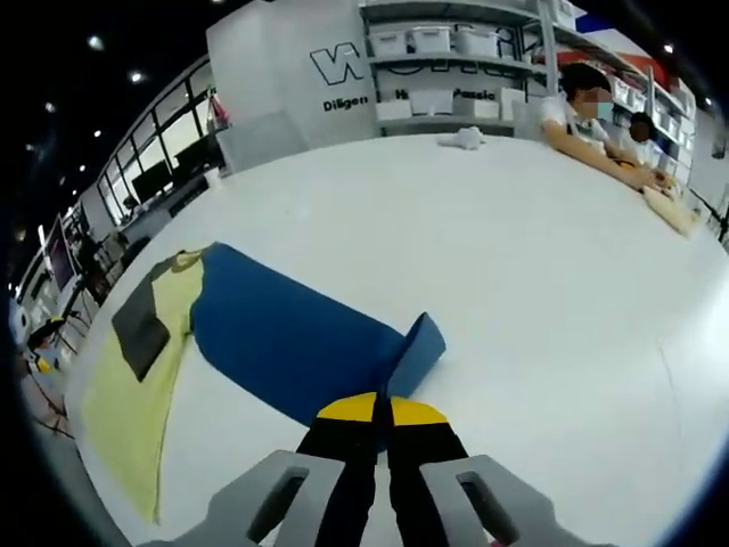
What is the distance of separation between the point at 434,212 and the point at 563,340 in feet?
0.77

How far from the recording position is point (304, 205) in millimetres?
408

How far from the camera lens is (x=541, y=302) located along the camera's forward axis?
0.18 m

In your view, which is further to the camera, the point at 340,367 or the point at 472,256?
the point at 472,256

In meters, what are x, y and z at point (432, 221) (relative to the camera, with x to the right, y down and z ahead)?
(0.071, -0.083, 0.302)

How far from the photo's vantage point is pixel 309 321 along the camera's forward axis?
209 millimetres

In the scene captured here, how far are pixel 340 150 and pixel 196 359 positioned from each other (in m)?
0.74

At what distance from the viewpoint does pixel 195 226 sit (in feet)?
1.65

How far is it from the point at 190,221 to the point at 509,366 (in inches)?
32.04

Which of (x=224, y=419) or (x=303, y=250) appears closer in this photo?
(x=224, y=419)

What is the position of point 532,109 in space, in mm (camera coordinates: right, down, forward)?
(679, -770, 678)

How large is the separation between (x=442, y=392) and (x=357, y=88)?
261.3cm

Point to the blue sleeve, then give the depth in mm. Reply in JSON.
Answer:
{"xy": [285, 336], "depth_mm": 201}

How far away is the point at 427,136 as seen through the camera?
0.72m

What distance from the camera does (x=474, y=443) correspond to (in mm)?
120

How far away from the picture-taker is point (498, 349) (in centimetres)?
16.5

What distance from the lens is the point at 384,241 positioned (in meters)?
0.28

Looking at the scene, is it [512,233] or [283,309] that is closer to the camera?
[283,309]
